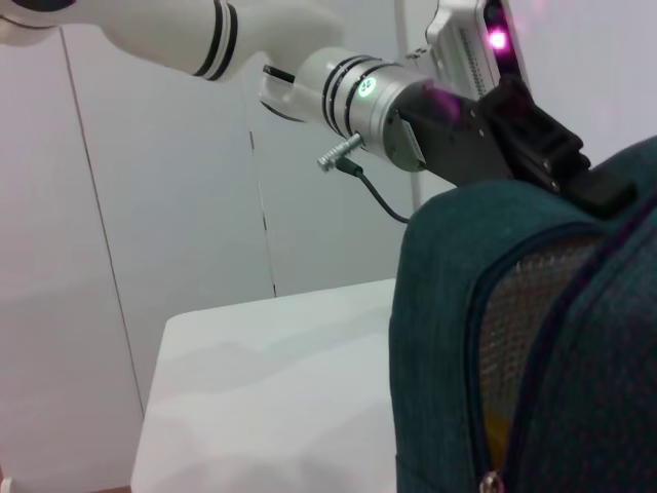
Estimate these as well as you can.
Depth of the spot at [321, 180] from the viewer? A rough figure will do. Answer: 147 cm.
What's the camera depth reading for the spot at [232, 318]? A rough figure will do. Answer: 80 cm.
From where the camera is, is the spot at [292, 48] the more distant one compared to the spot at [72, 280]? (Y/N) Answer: N.
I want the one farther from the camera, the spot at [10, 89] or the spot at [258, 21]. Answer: The spot at [10, 89].
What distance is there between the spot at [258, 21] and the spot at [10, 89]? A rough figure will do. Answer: 106 cm.
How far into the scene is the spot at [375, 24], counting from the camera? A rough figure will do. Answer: 137 cm.
